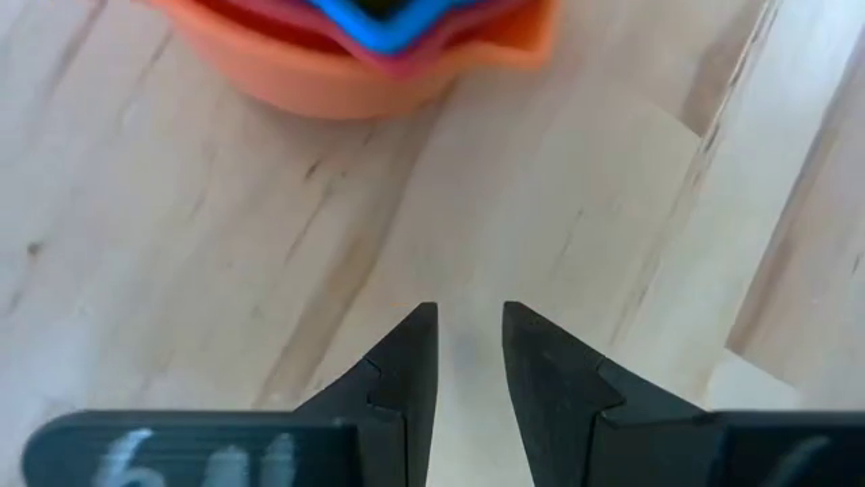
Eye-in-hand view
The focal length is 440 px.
**Question:** Relative to my gripper, is the bowl located at (287,65) on the left or the right?
**Answer:** To grasp the bowl located at (287,65), the jaws have to slide left.

